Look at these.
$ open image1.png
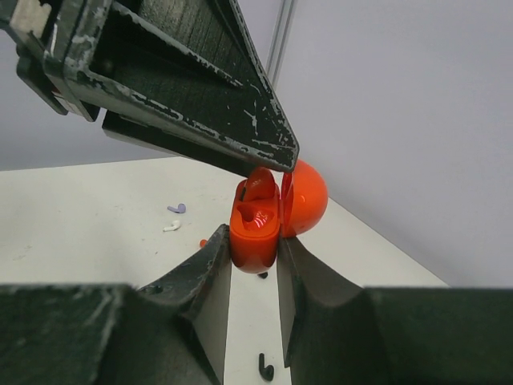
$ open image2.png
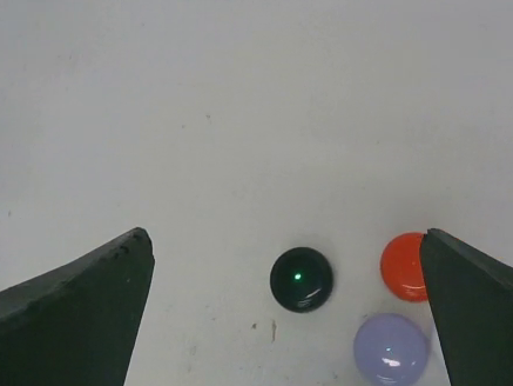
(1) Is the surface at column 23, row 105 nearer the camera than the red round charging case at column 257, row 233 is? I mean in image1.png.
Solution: No.
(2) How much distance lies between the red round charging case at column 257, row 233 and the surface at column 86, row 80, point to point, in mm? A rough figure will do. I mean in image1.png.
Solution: 75 millimeters.
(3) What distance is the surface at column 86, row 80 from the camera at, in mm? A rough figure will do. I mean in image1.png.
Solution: 83 millimeters.
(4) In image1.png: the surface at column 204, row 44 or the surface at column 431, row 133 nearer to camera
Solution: The surface at column 204, row 44.
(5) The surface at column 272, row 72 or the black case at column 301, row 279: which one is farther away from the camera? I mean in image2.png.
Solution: The surface at column 272, row 72.
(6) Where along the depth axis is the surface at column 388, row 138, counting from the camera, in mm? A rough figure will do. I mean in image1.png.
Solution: 624 millimeters.
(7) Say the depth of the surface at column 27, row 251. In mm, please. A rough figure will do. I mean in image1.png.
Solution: 407 millimeters.
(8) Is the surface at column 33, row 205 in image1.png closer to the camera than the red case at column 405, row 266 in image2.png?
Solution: No.
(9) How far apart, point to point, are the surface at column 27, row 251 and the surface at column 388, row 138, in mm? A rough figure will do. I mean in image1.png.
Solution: 635 millimeters.
